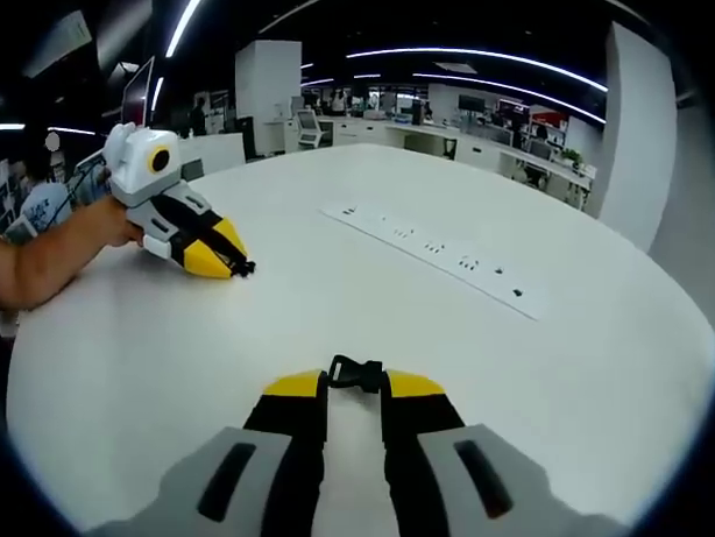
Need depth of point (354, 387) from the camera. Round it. It's roughly 5in from the lens.
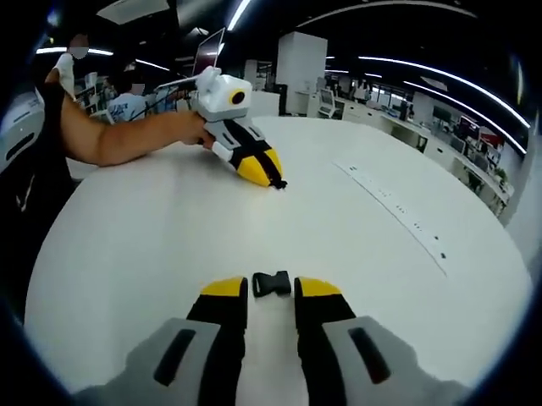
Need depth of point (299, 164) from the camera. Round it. It's roughly 12in from the lens.
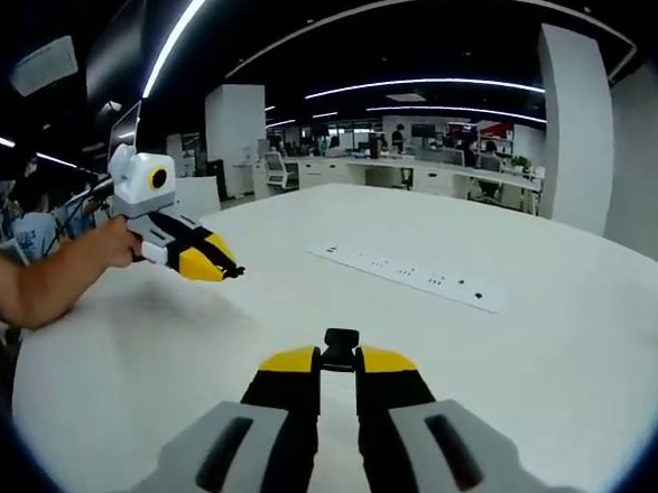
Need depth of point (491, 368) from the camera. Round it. It's roughly 6in from the lens.
